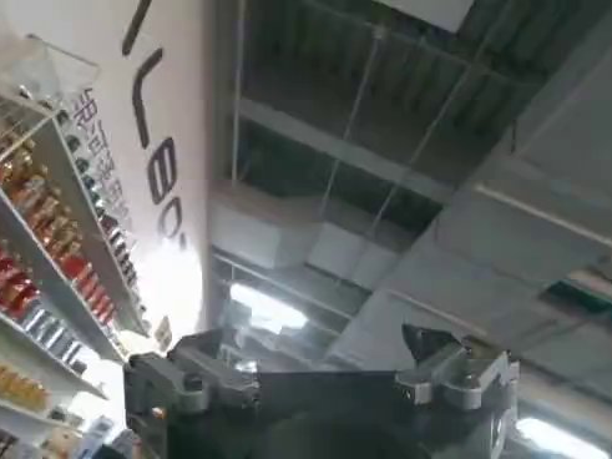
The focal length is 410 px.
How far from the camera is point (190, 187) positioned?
183.19 inches

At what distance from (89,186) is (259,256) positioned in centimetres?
430.0

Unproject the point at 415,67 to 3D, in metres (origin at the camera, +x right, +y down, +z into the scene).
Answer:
(0.949, -1.396, 3.615)

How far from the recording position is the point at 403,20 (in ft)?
10.49

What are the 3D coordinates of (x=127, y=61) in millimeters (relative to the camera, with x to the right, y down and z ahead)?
(-1093, -1024, 2507)

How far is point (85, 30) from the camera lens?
206.5 centimetres

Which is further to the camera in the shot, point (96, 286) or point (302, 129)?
point (302, 129)

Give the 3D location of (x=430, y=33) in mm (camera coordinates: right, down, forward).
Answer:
(952, -1499, 3192)

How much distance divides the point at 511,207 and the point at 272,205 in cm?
336.2

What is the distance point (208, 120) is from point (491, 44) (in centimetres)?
265.2

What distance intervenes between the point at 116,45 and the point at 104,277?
1655 mm

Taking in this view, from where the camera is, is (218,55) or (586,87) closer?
(586,87)

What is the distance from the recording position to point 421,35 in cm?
319.0

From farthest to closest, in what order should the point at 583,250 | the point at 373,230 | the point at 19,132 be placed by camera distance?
the point at 373,230, the point at 583,250, the point at 19,132

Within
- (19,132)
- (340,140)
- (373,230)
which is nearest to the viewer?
(19,132)

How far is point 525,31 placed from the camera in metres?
2.96

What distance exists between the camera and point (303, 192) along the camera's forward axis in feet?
18.52

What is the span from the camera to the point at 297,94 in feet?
13.24

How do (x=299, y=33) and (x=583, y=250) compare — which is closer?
(x=583, y=250)

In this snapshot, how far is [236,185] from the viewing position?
217.03 inches

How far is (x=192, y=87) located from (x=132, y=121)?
828 mm

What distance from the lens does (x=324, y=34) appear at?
12.456ft

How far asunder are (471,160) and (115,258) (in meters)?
3.05
